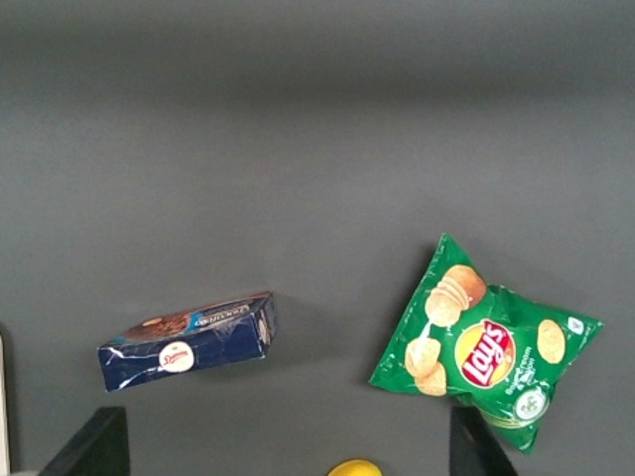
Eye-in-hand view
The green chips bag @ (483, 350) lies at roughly 58 cm from the camera.
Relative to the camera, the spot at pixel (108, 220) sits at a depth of 62 cm.
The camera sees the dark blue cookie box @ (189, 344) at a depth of 49 cm.
